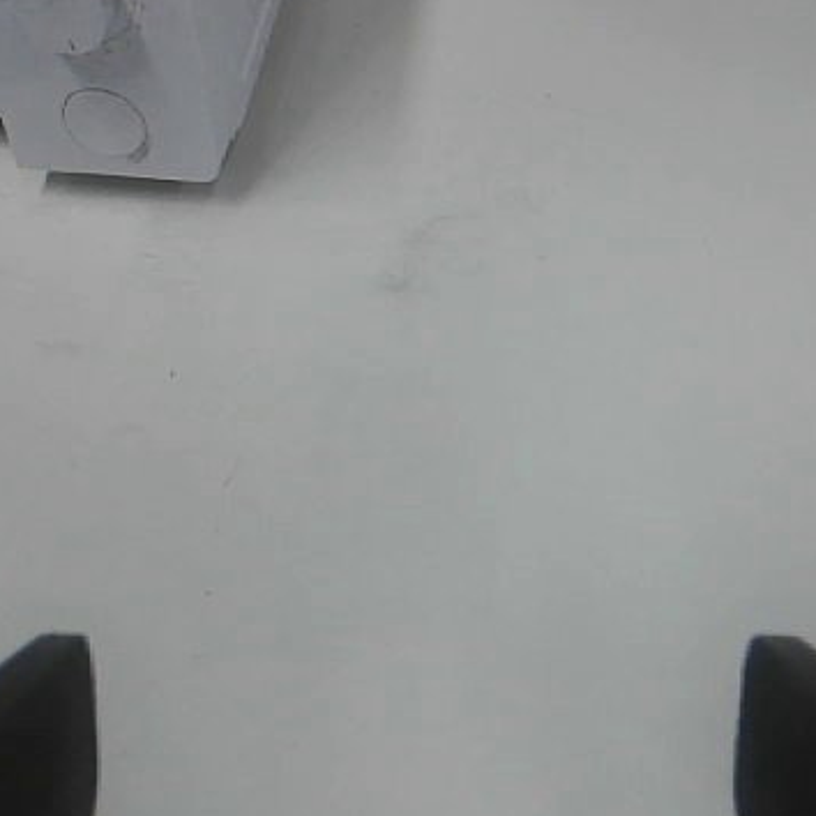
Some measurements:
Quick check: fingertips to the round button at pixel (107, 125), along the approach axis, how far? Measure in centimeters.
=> The along-axis distance from the fingertips to the round button at pixel (107, 125) works out to 41.3 cm.
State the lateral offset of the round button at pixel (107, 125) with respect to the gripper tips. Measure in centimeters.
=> Taken left-right from the claw, the round button at pixel (107, 125) is located 12.7 cm left.
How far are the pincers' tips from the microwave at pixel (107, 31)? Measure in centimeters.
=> Measured at the fingertips, my distance to the microwave at pixel (107, 31) is 39.2 cm.
